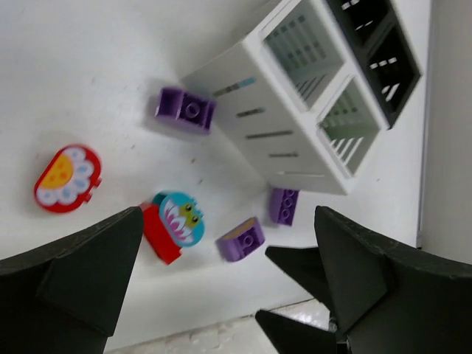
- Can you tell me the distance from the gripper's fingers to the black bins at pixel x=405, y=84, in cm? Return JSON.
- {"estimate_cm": 34.0}
